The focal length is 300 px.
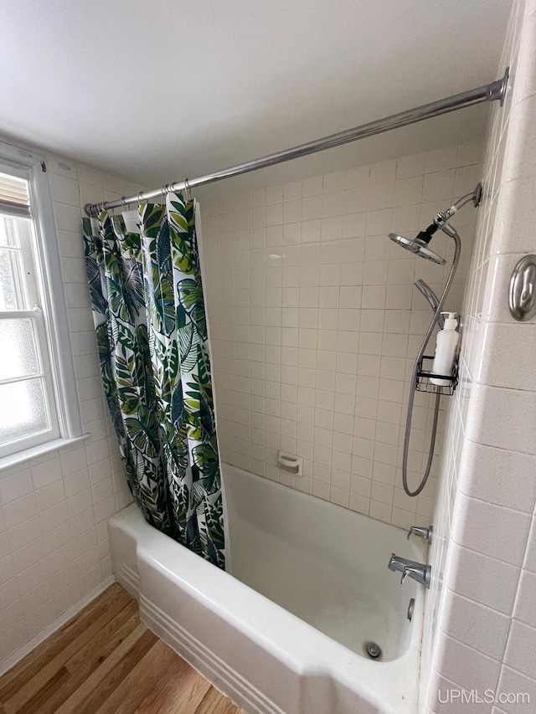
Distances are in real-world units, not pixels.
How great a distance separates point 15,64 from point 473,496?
4.94 ft

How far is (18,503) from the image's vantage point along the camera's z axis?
1.29 metres

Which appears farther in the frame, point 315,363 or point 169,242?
point 315,363

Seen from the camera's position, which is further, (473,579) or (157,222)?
(157,222)

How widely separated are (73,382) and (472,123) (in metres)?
1.99

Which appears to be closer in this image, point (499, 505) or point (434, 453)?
point (499, 505)

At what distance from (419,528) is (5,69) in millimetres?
2082

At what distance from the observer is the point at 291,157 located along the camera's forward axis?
962 millimetres

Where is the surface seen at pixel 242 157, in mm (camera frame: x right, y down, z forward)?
(-118, -923, 1377)

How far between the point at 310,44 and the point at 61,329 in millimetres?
1411

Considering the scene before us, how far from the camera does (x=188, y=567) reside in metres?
1.30

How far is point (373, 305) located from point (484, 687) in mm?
1295

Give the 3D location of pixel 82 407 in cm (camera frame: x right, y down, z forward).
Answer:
(-94, 25, 150)

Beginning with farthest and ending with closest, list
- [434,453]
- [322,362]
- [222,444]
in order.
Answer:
1. [222,444]
2. [322,362]
3. [434,453]

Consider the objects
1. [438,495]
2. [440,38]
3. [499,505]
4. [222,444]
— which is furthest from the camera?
[222,444]

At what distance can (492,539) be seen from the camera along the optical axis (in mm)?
507

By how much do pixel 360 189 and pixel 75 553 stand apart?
232 cm

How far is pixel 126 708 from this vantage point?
116cm

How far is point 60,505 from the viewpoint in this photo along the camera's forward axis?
4.72ft

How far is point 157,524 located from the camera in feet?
5.26

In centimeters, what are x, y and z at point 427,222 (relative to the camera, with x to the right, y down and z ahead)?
(72, -60, 133)

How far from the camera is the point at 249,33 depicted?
0.72 m

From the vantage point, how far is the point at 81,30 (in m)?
0.71
